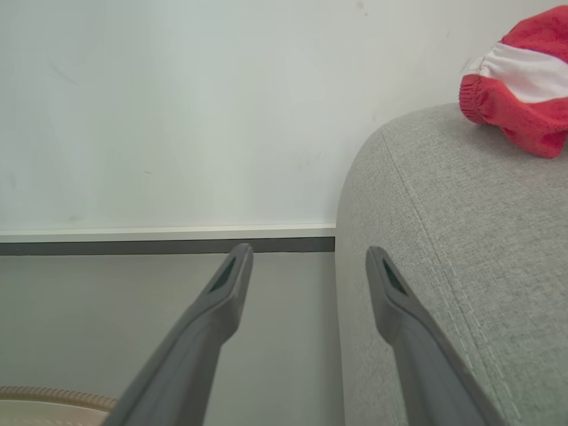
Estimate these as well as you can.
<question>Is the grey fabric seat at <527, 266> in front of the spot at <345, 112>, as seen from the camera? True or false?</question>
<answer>true</answer>
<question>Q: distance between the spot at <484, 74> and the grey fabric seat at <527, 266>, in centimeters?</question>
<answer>Around 13.3 centimeters.</answer>
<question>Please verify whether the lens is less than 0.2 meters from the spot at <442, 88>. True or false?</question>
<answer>false</answer>
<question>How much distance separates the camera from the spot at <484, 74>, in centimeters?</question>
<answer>It's 18.0 centimeters away.</answer>
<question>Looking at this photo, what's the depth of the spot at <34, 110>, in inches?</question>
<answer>It's roughly 19.8 inches from the lens.</answer>
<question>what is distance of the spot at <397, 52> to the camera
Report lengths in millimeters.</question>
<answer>About 400 millimeters.</answer>
